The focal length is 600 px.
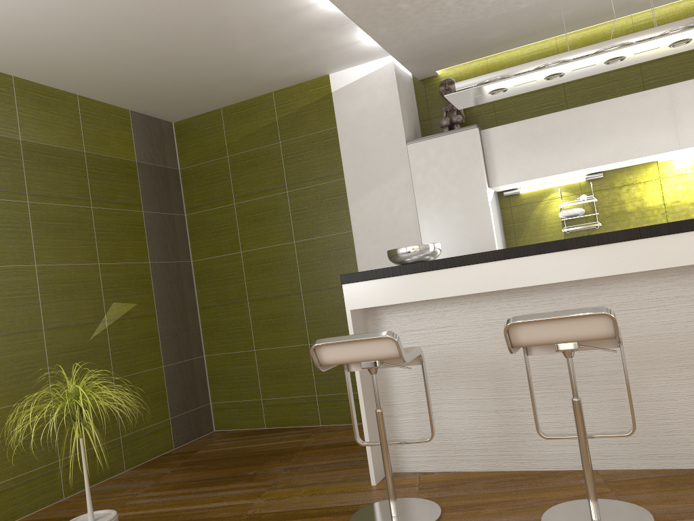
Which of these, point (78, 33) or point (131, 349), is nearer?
point (78, 33)

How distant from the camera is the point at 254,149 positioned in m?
5.04

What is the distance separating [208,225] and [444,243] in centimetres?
211

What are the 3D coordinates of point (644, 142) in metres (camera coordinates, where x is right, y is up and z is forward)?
(1.97, 0.78, 3.98)

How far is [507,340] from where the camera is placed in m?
2.30

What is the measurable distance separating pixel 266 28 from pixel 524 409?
2733mm

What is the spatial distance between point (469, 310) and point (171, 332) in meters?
2.75

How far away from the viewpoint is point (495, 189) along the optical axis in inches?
178

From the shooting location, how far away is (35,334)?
12.5 ft

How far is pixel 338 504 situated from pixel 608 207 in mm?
2880

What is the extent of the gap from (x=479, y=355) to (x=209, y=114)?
3308mm

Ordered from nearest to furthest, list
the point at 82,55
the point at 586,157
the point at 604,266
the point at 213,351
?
the point at 604,266 → the point at 82,55 → the point at 586,157 → the point at 213,351

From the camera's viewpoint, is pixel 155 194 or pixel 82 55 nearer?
pixel 82 55

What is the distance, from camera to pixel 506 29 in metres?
4.16

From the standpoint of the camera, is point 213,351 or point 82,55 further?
point 213,351

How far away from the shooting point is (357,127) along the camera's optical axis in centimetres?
466

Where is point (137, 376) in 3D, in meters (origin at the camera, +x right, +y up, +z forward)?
(-1.58, -0.87, 4.52)

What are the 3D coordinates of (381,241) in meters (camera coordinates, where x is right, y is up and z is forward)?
(0.27, 0.15, 4.59)

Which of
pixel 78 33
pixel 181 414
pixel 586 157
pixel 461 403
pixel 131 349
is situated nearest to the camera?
pixel 461 403

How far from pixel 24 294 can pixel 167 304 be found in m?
1.31

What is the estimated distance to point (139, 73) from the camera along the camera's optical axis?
4.20m

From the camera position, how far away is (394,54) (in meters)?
4.31

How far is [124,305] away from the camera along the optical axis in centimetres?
451
